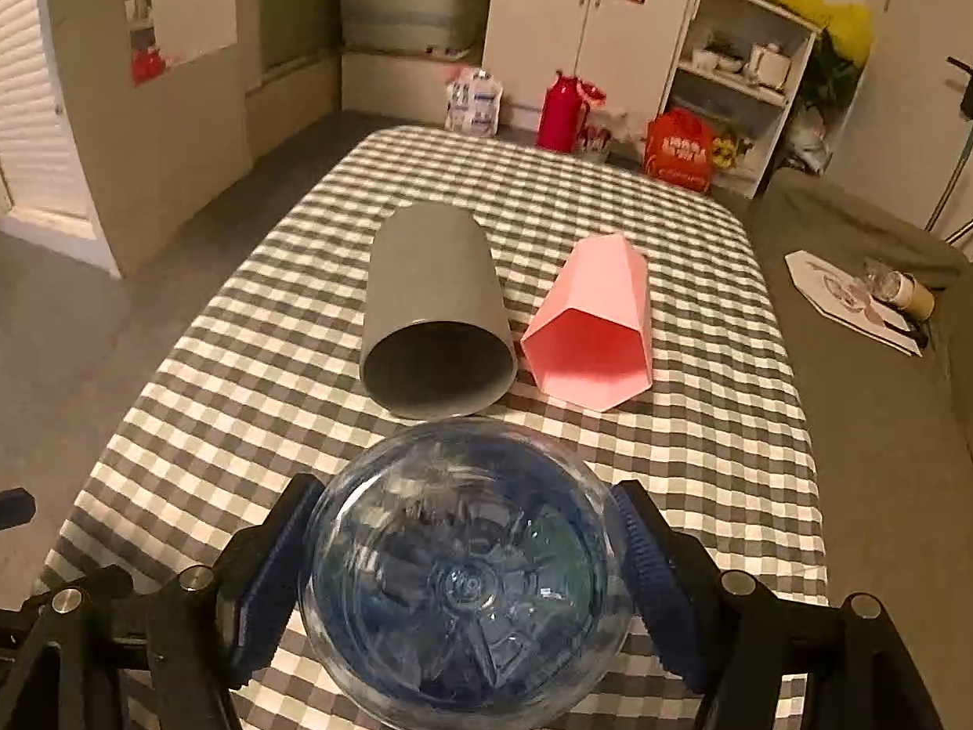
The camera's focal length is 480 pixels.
**Question:** the pink hexagonal cup at (587,341) how wide
In cm, please.
**Answer:** roughly 5.8 cm

**Question:** Between the pink hexagonal cup at (587,341) and the grey cup at (435,355), what's the distance (cm)?
**Answer:** roughly 8.1 cm

**Question:** I want to know how far the pink hexagonal cup at (587,341) is from the camera. In cm, please.
**Answer:** roughly 25.2 cm

